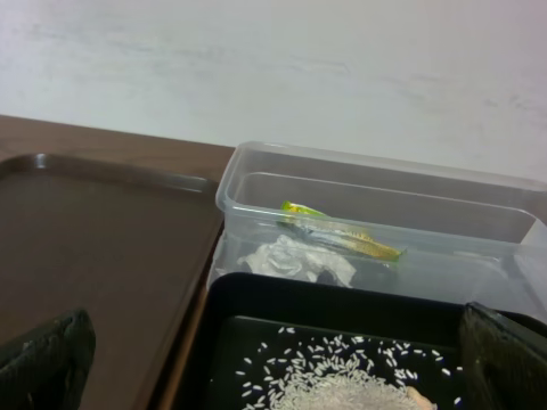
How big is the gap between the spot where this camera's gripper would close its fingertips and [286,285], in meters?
0.201

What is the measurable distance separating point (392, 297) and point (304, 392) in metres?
0.097

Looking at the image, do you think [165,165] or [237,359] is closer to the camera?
[237,359]

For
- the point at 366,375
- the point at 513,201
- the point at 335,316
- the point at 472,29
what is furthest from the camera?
the point at 472,29

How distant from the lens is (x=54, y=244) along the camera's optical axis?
1.178ft

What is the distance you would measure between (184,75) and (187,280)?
1.153 feet

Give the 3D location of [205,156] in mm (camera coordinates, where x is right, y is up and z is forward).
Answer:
(-105, 75, 571)

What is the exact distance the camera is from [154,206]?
437 millimetres

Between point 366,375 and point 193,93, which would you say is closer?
point 366,375

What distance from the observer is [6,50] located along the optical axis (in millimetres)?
565

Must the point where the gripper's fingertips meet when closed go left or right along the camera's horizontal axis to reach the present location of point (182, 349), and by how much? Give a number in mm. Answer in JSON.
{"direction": "left", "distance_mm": 68}

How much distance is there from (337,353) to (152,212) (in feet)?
0.848

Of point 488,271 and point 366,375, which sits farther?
point 488,271

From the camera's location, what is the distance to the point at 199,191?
1.546 feet

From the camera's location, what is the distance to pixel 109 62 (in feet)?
1.836

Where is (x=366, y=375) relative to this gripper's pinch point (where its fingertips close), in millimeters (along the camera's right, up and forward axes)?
(71, -92, 181)

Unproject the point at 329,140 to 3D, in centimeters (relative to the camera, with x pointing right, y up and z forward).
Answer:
(8.9, 10.2, 59.0)

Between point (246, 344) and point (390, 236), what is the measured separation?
143 millimetres

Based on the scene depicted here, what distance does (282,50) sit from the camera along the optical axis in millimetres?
530

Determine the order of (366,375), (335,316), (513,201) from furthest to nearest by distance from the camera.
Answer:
(513,201) > (335,316) > (366,375)

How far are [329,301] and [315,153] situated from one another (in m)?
0.151

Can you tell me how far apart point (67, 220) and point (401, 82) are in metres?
0.474

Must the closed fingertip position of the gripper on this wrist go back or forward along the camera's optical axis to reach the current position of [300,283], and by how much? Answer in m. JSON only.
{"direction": "forward", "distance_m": 0.196}

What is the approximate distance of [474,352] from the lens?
0.275ft

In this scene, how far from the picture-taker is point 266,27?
51.7 cm

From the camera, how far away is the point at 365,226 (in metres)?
0.297

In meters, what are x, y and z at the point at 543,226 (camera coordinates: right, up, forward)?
(0.272, -0.021, 0.374)
